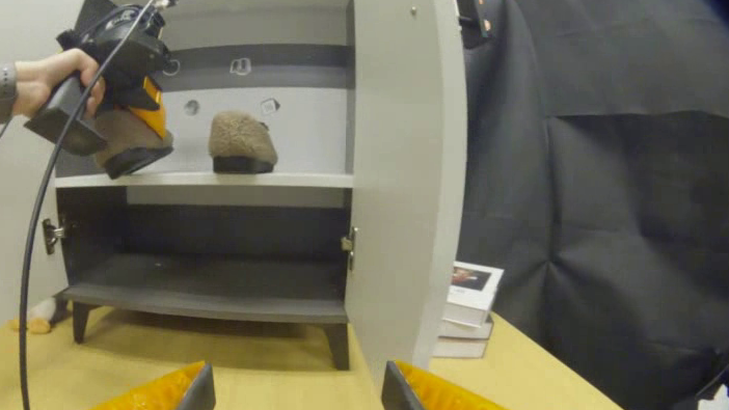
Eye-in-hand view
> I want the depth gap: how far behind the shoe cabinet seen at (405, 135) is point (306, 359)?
209 millimetres
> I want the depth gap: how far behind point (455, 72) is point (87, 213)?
258 millimetres
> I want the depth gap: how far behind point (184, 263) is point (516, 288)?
519 millimetres
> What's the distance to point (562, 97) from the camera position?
918 millimetres
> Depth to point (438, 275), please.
191 millimetres
